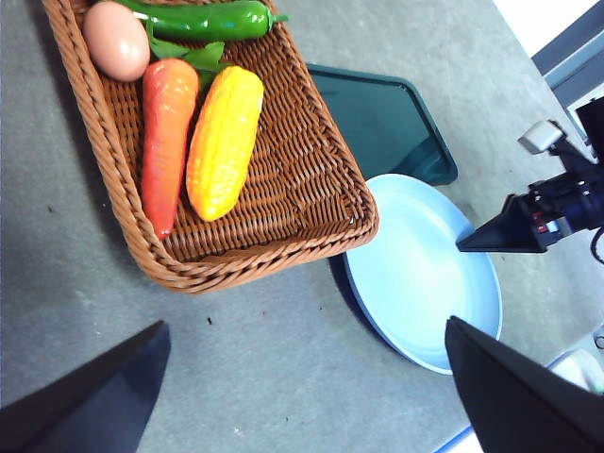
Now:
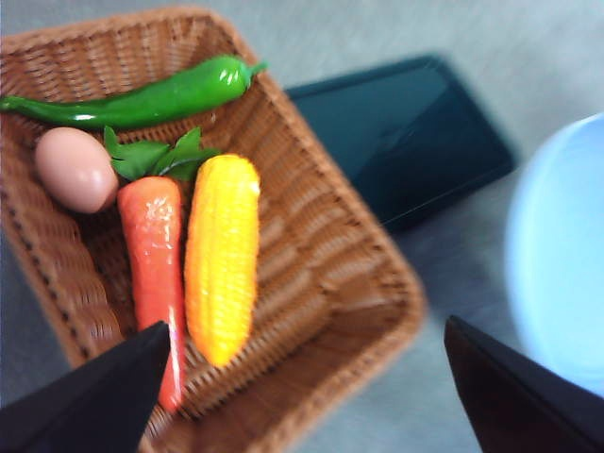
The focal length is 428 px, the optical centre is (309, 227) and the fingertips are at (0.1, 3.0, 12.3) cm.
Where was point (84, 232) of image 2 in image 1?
[109, 95]
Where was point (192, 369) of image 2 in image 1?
[179, 228]
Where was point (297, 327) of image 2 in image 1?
[270, 228]
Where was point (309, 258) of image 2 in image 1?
[289, 180]
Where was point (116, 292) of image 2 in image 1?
[124, 146]
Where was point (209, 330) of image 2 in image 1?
[208, 183]
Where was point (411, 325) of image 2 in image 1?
[369, 228]
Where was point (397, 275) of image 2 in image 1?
[364, 194]
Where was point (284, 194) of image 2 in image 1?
[279, 124]
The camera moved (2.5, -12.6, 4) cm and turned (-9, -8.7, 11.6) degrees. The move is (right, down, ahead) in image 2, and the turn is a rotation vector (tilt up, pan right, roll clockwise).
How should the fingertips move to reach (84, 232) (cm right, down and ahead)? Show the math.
In image 1: (109, 95)
Lens distortion: small
With the camera's turn undone = (109, 95) rotated by (9, 8.7, -11.6) degrees = (146, 66)
Parallax in y = 66 - 232 = -166 px
Pixels from centre = 66 - 227 = -161 px
Depth = (focal length · move down - pixels from centre · move ahead) / parallax = (428 · (-12.6) - (-161) · 4) / (-166) = (-5392.8 - (-644)) / (-166) = -4748.8 / (-166) = 28.6 cm
Right of the camera ≈ -14.9 cm
Down from the camera ≈ 0.4 cm
Offset = (right, down, depth) - fingertips = (-14.9, 0.4, 28.6) - (0.1, 3.0, 12.3) = (-15.0, -2.6, 16.3) cm
Between the fingers? no
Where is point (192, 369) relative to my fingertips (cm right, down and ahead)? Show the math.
In image 1: (179, 228)
Lens distortion: small
With the camera's turn undone = (179, 228) rotated by (9, 8.7, -11.6) degrees = (242, 181)
Parallax in y = 181 - 369 = -188 px
Pixels from centre = 181 - 227 = -46 px
Depth = (focal length · move down - pixels from centre · move ahead) / parallax = (428 · (-12.6) - (-46) · 4) / (-188) = (-5392.8 - (-184)) / (-188) = -5208.8 / (-188) = 27.7 cm
Right of the camera = (x - centre x) · depth / focal length = (192 - 309) · 27.7 / 428 = -7.6 cm
Down from the camera = (y - centre y) · depth / focal length = (369 - 227) · 27.7 / 428 = 9.2 cm
Offset = (right, down, depth) - fingertips = (-7.6, 9.2, 27.7) - (0.1, 3.0, 12.3) = (-7.7, 6.2, 15.4) cm
Between the fingers? no
